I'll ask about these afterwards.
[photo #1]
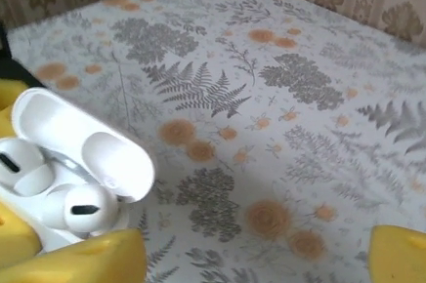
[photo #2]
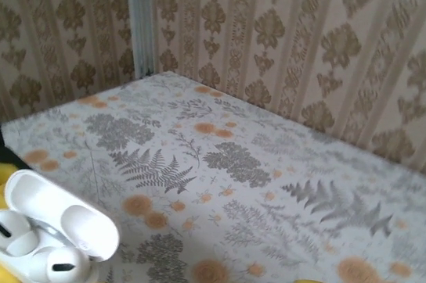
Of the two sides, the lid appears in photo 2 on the left.
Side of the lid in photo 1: left.
